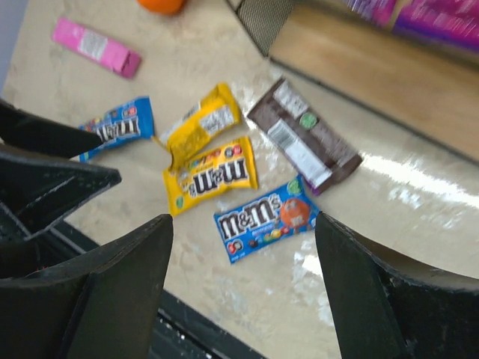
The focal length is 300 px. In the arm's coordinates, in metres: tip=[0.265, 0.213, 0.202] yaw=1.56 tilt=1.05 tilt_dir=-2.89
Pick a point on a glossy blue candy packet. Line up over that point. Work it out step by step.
Glossy blue candy packet: pixel (266, 218)
Spot straight below the gripper: (317, 219)
Offset right in the image ≈ -0.050 m
Offset up in the image ≈ 0.001 m
Image right, in the arm's axes = (cos(yaw), sin(yaw)) = (cos(1.56), sin(1.56)) = (0.011, 1.000)
Image up, in the arm's axes = (-sin(yaw), cos(yaw)) = (-1.000, 0.011)
Move = offset right * image right + offset up * image up = -0.050 * (0.011, 1.000) + 0.001 * (-1.000, 0.011) = (-0.002, -0.050) m
Target = tip + move = (0.265, 0.213) + (-0.002, -0.050) = (0.263, 0.163) m
Distance to move = sqrt((-0.002)^2 + (-0.050)^2) = 0.050 m
Lined up already (within 0.02 m)? 0.050 >= 0.02, so no
